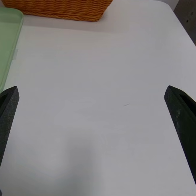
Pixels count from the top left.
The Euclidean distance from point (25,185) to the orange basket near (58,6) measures 36.6 centimeters.
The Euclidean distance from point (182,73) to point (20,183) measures 34.8 centimeters.
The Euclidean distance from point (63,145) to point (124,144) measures 8.4 centimeters.
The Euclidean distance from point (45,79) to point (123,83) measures 13.8 centimeters.
